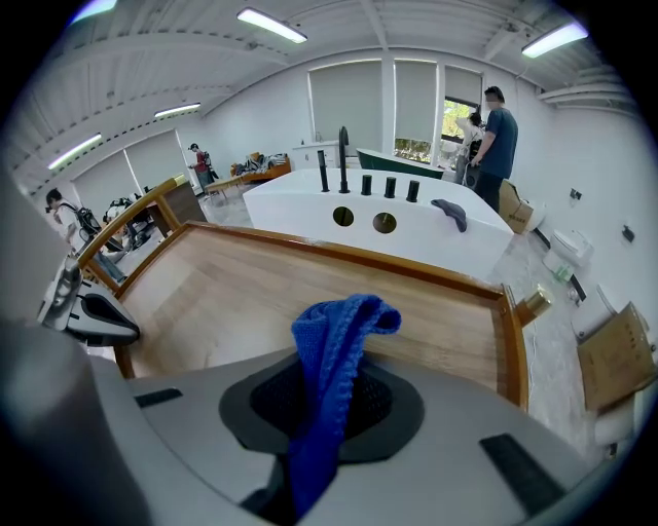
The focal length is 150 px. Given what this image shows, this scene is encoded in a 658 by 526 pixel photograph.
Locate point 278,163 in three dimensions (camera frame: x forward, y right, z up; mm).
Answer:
(3219, -1117, 2584)

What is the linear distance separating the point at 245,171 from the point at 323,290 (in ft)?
16.064

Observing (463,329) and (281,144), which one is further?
(281,144)

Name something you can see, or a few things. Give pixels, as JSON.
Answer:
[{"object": "cloth", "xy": [333, 329]}]

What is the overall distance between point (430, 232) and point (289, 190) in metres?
0.744

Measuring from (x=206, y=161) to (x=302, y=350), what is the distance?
5770 mm

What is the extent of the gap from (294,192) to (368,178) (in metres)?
0.392

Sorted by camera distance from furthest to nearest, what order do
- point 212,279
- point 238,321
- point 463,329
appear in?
point 212,279 > point 238,321 > point 463,329

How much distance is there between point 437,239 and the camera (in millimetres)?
608

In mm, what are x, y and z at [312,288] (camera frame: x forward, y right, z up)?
(163, -13, -17)

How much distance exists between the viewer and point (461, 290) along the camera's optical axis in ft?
0.437

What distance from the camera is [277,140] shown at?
314.5cm

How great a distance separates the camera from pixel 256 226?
1.082 meters

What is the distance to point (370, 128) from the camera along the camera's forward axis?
2529 mm

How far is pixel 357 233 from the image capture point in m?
0.783

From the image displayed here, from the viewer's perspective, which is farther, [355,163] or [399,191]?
[355,163]

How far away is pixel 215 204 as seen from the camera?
2.904m

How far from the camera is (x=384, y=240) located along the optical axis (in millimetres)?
742
